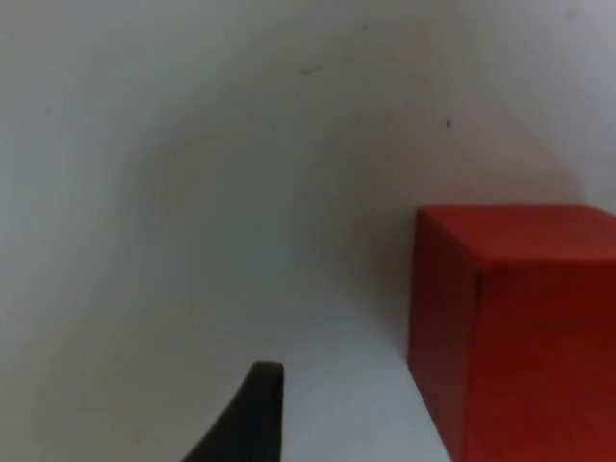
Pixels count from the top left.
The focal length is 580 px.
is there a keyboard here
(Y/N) N.
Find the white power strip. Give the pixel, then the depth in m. This image doesn't seem to have a white power strip in it.
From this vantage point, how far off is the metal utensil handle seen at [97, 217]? I'd need a view that shows the metal utensil handle, and this one doesn't.
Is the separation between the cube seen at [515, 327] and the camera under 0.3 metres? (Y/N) Y.
